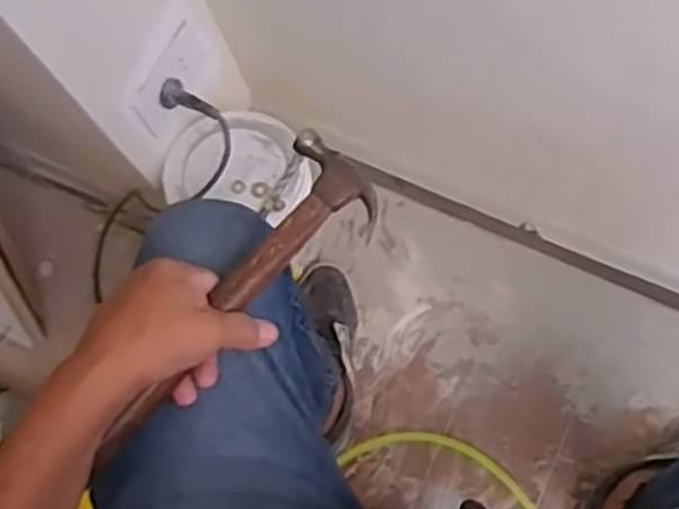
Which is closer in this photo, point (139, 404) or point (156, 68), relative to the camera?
point (139, 404)

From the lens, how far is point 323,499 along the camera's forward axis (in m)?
0.567

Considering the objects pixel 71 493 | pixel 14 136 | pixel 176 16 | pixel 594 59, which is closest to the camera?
pixel 71 493

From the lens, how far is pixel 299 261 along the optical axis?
104.6 centimetres

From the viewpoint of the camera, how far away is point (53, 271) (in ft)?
3.784

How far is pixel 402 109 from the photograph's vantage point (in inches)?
35.35

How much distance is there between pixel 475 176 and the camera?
0.924 meters

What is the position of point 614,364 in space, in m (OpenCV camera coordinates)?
(0.381, 0.151, 1.020)

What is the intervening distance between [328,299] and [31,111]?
55.0 cm

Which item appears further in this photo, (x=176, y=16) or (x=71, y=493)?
(x=176, y=16)

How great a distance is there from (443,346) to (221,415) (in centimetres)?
52.1

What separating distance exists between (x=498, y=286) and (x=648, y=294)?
7.98 inches

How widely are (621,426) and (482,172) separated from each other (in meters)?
0.387

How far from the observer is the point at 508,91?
764 millimetres

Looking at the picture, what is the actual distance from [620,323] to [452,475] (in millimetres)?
322

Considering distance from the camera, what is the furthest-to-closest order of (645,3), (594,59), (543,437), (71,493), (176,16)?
1. (543,437)
2. (176,16)
3. (594,59)
4. (645,3)
5. (71,493)

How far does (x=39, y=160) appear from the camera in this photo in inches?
48.96

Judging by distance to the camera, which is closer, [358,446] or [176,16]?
[176,16]

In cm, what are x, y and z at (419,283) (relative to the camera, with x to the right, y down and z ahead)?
(11.6, 4.2, 106.9)

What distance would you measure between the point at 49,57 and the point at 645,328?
820 mm

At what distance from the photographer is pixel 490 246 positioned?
1.084m

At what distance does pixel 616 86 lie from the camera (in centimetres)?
64.3

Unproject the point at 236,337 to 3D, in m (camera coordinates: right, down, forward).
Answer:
(-0.070, 0.058, 0.545)
